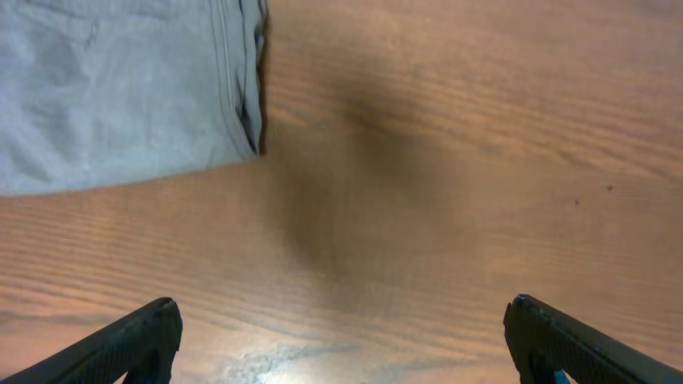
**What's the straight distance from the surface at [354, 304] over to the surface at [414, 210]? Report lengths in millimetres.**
Estimated: 95 mm.

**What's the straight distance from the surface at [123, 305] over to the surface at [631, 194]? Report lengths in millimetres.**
Estimated: 454 mm.

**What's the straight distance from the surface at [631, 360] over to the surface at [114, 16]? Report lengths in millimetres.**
Estimated: 399 mm.

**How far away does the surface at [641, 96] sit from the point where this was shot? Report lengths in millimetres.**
351 mm, roughly.

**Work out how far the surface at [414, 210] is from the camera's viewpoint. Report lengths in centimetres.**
About 30.5 cm.

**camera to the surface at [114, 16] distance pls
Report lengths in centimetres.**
30.4 cm from the camera.

